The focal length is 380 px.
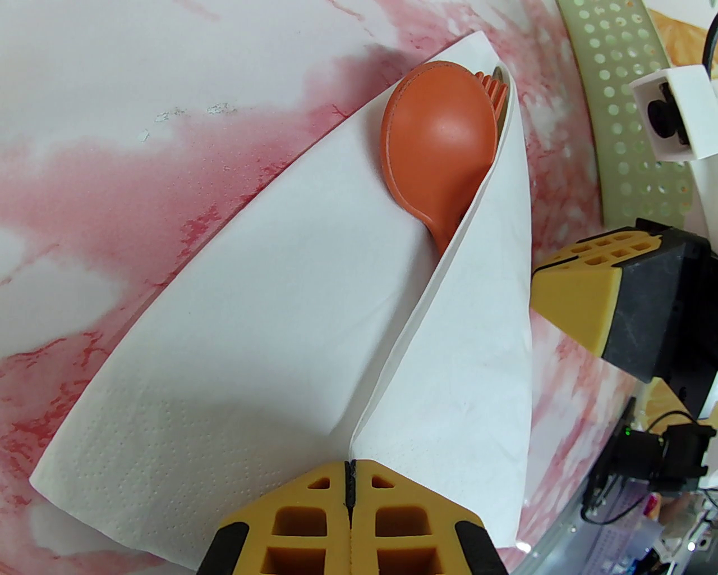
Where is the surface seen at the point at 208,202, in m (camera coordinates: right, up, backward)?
(-0.028, 0.017, -0.071)

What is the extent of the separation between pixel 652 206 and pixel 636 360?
142mm

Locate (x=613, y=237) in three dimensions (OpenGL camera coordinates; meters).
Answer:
(0.121, 0.024, -0.140)

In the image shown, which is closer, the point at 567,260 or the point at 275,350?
the point at 275,350

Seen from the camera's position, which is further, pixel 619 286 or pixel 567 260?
pixel 567 260

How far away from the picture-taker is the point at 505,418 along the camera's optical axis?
0.130m

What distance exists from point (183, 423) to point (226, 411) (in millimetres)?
10

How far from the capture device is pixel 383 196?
0.317 feet

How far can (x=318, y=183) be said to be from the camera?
0.280 ft

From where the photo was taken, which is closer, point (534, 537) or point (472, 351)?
point (472, 351)

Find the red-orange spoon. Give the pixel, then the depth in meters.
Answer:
(440, 146), 0.095 meters

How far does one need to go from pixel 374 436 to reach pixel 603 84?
0.280 m

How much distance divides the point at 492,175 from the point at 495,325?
4.9 centimetres

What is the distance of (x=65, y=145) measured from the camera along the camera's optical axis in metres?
0.051

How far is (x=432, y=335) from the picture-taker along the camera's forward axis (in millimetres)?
105

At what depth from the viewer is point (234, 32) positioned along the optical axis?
6.9 cm

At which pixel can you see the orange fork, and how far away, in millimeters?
(494, 89), 105 millimeters

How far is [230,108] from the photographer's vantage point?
72mm

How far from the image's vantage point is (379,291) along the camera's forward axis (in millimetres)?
97
